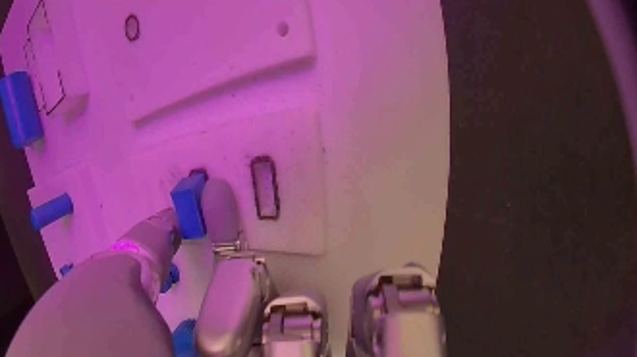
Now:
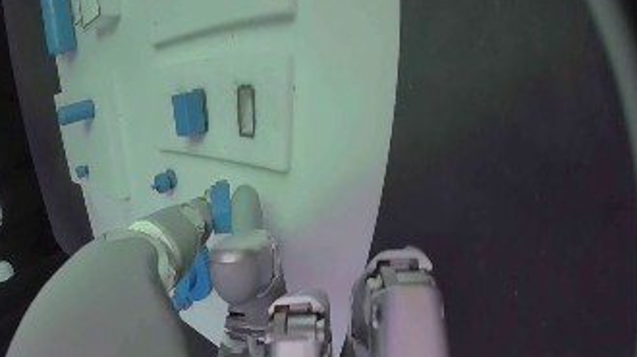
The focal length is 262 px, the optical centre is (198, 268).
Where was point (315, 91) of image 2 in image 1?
[352, 151]
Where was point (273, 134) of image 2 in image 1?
[303, 211]
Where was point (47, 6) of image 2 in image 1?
[7, 95]
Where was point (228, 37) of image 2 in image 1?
[228, 99]
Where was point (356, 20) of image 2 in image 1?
[394, 53]
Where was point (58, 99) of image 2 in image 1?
[33, 195]
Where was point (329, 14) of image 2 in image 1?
[359, 50]
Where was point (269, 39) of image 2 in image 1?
[283, 93]
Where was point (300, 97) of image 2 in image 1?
[332, 161]
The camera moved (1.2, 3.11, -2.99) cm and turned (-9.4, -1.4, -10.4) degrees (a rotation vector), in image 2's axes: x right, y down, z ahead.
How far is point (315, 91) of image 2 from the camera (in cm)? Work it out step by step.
Match in image 1: (352, 151)
Lens distortion: too large to triangulate
Depth ≈ 11.2 cm
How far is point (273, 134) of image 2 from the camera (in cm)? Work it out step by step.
Match in image 1: (303, 211)
Lens distortion: too large to triangulate
Depth ≈ 13.4 cm
